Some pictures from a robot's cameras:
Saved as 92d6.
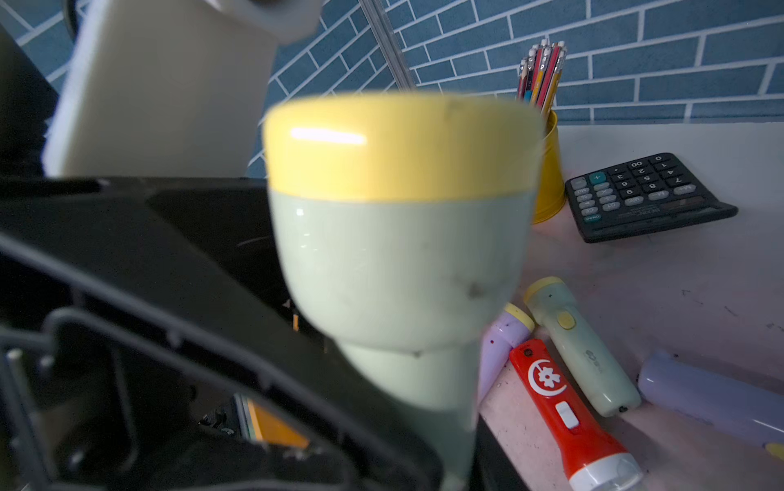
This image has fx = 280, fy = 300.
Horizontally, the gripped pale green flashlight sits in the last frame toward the right.
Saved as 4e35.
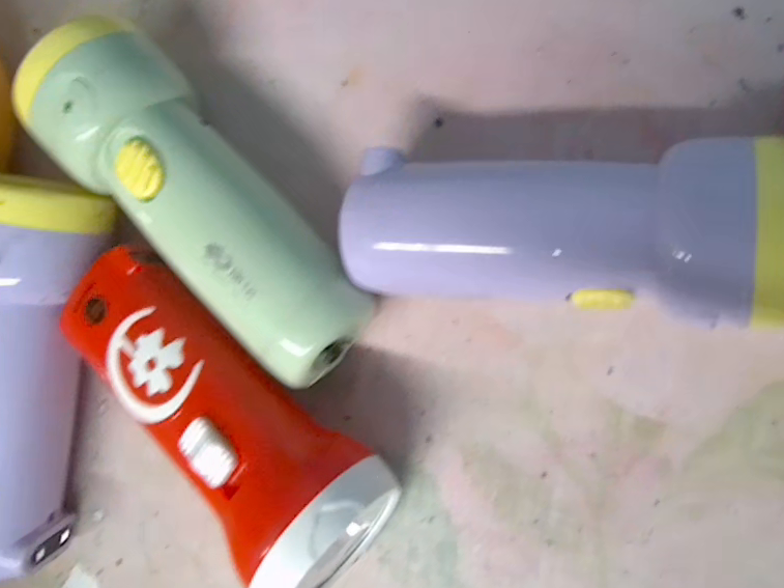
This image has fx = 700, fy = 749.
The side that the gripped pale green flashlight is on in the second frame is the left.
